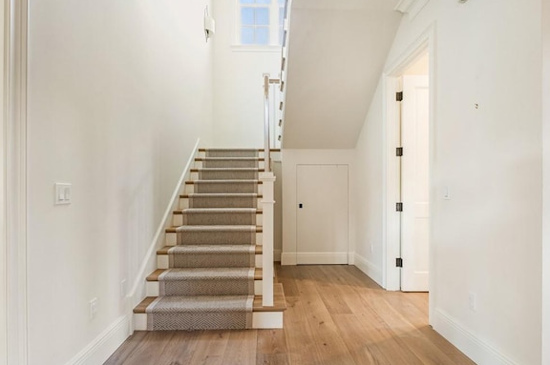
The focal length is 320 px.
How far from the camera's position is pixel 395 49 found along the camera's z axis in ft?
10.1

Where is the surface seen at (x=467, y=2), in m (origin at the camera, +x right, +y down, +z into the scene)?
(1.21, -1.13, 2.04)

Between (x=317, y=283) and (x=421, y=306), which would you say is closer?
(x=421, y=306)

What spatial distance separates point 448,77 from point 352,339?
194cm

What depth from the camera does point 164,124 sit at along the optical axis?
10.6 feet

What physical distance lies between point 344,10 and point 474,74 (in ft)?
4.50

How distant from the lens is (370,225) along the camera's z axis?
3754 mm

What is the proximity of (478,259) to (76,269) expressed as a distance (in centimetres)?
229

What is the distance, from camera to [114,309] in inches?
81.6

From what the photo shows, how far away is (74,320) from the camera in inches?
64.4

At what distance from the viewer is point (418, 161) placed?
10.6ft

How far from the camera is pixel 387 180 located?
3.27 metres

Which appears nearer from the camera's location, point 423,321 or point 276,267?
point 423,321

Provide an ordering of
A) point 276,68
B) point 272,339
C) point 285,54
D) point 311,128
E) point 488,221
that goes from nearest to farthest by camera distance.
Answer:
point 488,221, point 272,339, point 285,54, point 311,128, point 276,68

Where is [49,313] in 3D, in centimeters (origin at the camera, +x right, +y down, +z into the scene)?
(-105, 61, 144)

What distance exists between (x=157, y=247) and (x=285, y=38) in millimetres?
2586

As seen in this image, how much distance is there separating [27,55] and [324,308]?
2626 millimetres

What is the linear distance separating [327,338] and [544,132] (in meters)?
1.73

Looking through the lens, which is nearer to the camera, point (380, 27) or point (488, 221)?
point (488, 221)

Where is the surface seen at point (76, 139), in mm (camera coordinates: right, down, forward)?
(-1058, -228, 1681)

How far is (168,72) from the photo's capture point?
3.37 metres

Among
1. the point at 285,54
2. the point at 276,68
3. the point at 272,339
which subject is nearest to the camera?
the point at 272,339

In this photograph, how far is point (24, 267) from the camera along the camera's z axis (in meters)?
1.29
